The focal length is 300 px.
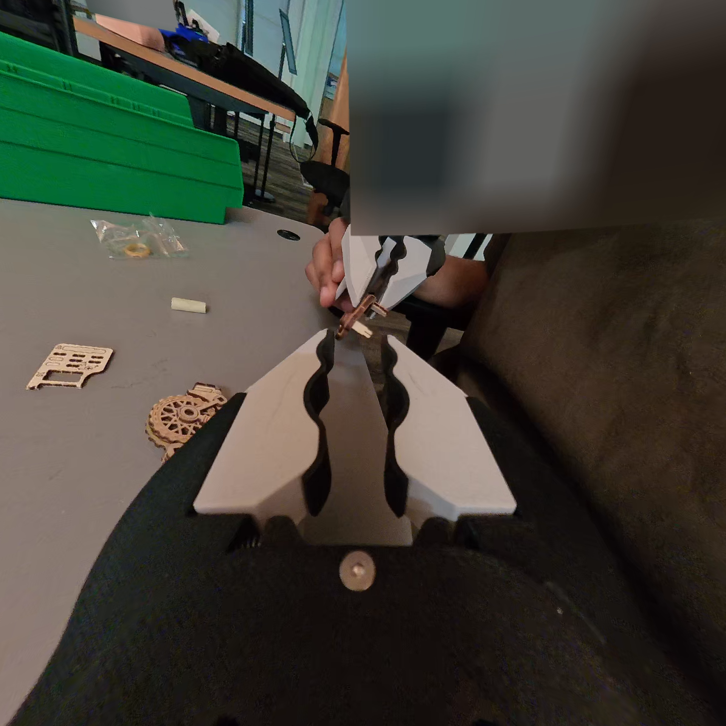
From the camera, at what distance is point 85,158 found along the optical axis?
293 mm

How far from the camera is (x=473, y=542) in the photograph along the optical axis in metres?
0.06

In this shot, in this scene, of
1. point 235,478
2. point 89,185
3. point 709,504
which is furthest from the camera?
point 89,185

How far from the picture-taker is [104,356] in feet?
0.64

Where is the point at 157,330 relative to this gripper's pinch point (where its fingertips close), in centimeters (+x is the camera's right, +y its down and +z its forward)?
(-15.7, -1.1, 7.9)

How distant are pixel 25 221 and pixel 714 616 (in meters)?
0.51

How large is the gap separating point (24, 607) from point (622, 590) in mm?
185

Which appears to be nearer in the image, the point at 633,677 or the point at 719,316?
the point at 633,677

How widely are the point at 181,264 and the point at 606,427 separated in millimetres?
369

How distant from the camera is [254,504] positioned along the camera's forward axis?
2.51 inches

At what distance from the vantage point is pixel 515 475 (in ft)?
0.23

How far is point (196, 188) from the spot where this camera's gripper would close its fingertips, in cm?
34.3

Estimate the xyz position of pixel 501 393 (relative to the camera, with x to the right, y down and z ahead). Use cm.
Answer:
(11.1, 2.5, 24.4)

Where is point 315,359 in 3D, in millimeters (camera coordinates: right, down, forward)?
(-17, -1, 110)

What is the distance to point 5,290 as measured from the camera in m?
0.21

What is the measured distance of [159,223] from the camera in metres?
0.31

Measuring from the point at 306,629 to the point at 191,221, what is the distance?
0.45 metres

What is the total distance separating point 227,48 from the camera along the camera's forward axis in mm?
1081

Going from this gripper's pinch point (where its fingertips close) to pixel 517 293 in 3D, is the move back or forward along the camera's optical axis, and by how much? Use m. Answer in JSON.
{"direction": "forward", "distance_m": 0.094}

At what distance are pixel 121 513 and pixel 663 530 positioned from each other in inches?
9.39

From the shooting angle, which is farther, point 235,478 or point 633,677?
point 235,478

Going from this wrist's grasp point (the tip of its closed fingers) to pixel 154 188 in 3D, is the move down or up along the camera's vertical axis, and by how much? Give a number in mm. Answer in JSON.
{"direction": "up", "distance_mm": 179}

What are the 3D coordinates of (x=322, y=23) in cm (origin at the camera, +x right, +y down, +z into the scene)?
(-55.6, -464.6, 417.0)

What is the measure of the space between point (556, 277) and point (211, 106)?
280.4 centimetres

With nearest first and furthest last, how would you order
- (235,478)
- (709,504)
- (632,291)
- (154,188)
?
(235,478) → (709,504) → (632,291) → (154,188)

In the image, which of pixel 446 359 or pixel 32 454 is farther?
pixel 446 359

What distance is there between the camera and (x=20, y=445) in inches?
5.79
